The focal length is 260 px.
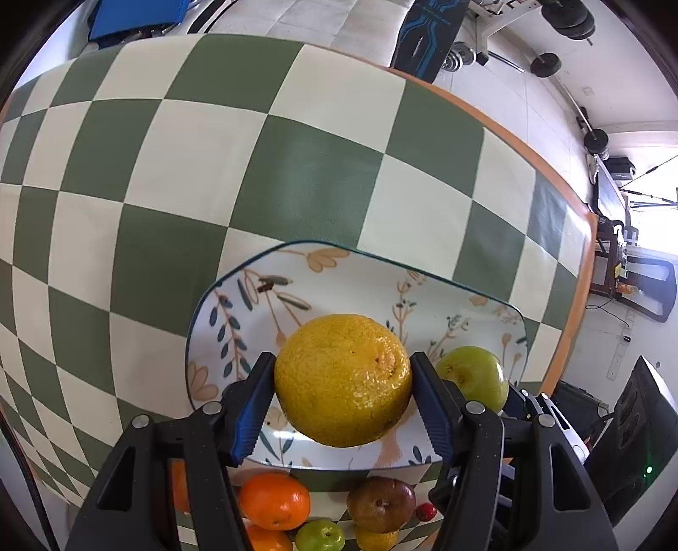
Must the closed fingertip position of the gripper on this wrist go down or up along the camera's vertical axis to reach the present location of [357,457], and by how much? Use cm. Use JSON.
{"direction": "down", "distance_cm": 9.8}

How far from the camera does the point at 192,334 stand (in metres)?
0.118

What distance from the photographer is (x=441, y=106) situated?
0.505 ft

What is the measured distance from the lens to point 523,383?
24.7 cm

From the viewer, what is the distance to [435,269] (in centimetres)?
17.9

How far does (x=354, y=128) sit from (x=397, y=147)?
3.2 cm

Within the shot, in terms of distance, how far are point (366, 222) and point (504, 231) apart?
0.130 meters

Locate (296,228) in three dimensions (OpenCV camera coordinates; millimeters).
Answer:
(-26, -35, 149)

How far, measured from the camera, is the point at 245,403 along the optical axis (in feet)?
0.232

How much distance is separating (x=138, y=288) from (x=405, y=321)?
7.08 inches

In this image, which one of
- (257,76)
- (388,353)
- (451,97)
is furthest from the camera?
(451,97)

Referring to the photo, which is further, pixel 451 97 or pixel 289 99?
pixel 451 97

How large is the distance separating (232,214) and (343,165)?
0.240 feet

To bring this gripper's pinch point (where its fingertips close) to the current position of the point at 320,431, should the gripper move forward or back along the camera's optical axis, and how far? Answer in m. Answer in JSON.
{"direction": "back", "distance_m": 0.050}

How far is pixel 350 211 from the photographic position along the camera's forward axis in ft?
0.509

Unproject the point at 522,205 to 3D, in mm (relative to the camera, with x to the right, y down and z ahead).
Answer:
(170, -77, 191)

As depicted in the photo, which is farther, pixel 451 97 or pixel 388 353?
pixel 451 97

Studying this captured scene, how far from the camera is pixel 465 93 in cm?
89.1

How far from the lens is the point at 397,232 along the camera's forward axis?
165 mm

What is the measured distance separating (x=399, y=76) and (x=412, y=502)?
0.361 metres

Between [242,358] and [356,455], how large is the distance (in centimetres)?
11.8

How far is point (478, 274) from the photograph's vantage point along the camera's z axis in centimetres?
19.0

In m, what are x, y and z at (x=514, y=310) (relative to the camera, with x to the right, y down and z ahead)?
(0.139, 0.018, 0.174)

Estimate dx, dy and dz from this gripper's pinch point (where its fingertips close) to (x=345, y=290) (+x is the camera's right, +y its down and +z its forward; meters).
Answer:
(0.003, -0.033, 0.021)

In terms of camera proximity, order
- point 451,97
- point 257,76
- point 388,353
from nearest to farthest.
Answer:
point 388,353 < point 257,76 < point 451,97

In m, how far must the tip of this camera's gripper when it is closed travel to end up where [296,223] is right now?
0.079

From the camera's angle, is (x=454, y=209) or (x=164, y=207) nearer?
(x=164, y=207)
